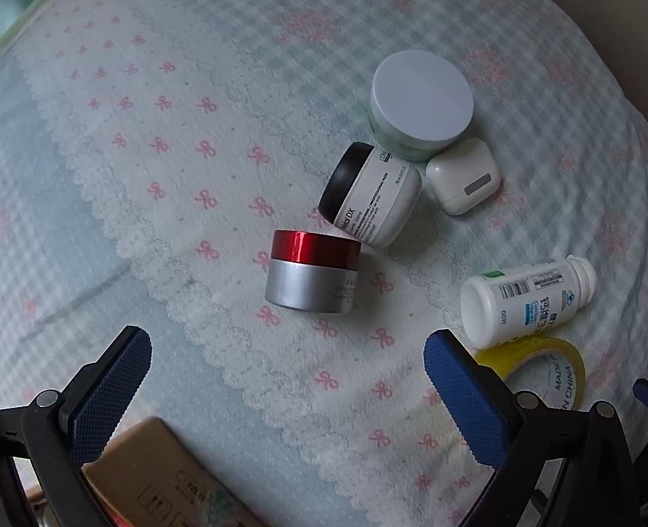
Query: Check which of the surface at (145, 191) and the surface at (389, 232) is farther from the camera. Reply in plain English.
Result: The surface at (145, 191) is deeper.
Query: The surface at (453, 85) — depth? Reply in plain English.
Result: Looks like 17.8 centimetres.
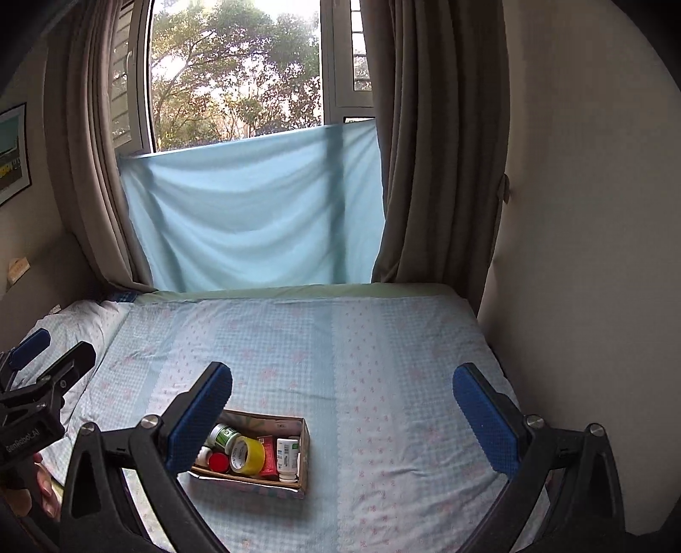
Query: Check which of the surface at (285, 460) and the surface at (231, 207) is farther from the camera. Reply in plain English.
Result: The surface at (231, 207) is deeper.
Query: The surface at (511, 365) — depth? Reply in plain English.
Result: Looks like 80.8 centimetres.
